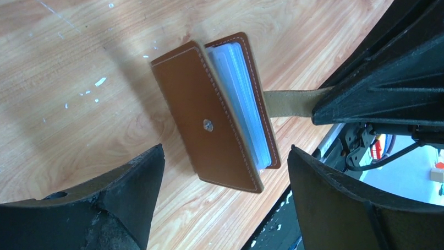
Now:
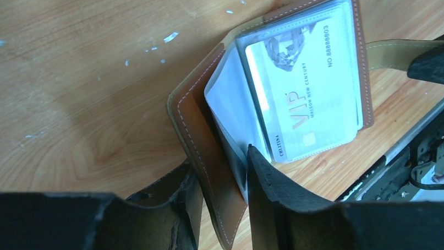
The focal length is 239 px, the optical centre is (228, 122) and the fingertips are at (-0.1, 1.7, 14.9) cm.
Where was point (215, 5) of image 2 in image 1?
[133, 54]
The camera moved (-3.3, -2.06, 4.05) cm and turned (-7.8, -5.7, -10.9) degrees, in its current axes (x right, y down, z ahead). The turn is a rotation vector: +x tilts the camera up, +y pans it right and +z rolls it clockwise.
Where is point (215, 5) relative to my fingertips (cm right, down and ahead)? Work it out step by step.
Match in image 1: (133, 54)
Lens distortion: small
Corrected for the turn = (133, 54) rotated by (7.8, 5.7, 10.9) degrees = (173, 5)
Disparity in x = 173 - 215 = -42 px
Pixels from centre = 173 - 228 = -55 px
Depth = (focal length * move right - pixels from centre * move ahead) / disparity = (239 * (-3.3) - (-55) * 4.05) / (-42) = (-788.7 - (-222.75)) / (-42) = -565.95 / (-42) = 13.5 cm
Right of the camera = (x - centre x) * depth / focal length = (215 - 228) * 13.5 / 239 = -0.7 cm
Down from the camera = (y - centre y) * depth / focal length = (5 - 122) * 13.5 / 239 = -6.6 cm
From the fingertips = (right, down, depth) - fingertips = (-0.7, -6.6, 13.5) - (-0.1, 1.7, 14.9) = (-0.6, -8.3, -1.4) cm
Between the fingers? no
